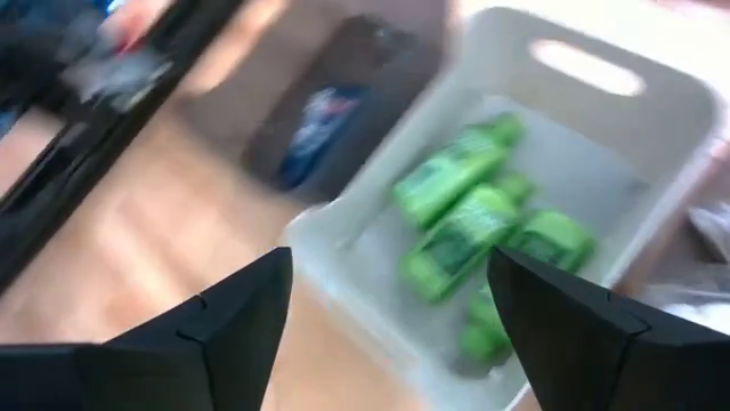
(1) Which side of the fingers is the green bottles at x=456, y=211 on, and how far over?
Solution: 4.9 cm right
(2) Which side of the fingers is the bin at x=667, y=119 on, and how far over?
Solution: 14.2 cm right
(3) gripper pushed 4 cm where it points... still short of the bin at x=667, y=119? Yes or no?
Solution: yes
(4) Along the approach direction, how far must the gripper still advance to reach the green bottles at x=456, y=211?
Solution: about 12.6 cm
